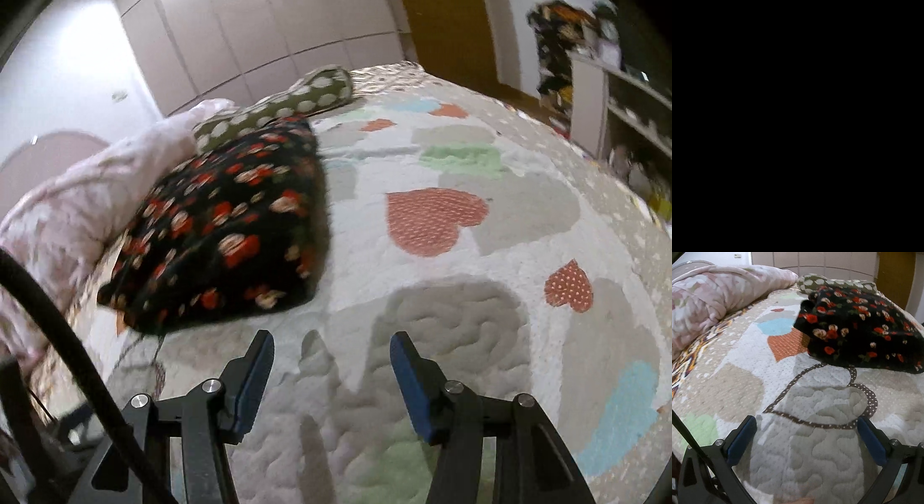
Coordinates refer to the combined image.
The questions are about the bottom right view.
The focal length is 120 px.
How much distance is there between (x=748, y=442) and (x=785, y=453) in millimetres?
35

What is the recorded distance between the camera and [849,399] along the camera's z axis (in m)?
0.126

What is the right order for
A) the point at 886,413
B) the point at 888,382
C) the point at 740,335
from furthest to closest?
1. the point at 740,335
2. the point at 888,382
3. the point at 886,413

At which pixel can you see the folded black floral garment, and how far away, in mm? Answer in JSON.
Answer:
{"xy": [862, 333], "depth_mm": 131}

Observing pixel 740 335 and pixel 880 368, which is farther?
pixel 740 335

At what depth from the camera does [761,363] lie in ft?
0.576

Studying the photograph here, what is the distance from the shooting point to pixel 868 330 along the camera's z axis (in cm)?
13.1

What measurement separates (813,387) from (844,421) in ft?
0.178

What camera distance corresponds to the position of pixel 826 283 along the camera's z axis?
0.414 metres

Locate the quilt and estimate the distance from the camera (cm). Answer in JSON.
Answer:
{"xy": [734, 387], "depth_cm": 14.6}

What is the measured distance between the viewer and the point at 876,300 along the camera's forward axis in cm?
16.0

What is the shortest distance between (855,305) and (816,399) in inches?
6.02

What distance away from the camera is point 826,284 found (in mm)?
414

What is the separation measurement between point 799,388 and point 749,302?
541mm

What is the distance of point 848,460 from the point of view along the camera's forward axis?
3.25 inches

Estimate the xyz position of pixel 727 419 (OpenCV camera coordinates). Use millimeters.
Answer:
(-82, 47, 114)

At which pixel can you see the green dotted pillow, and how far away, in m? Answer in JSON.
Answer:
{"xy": [827, 282], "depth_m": 0.411}

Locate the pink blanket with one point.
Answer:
(701, 308)

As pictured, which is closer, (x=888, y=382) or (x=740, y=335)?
(x=888, y=382)

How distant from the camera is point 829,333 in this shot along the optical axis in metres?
0.132

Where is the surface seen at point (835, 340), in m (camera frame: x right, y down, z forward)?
(0.046, -0.047, 0.137)
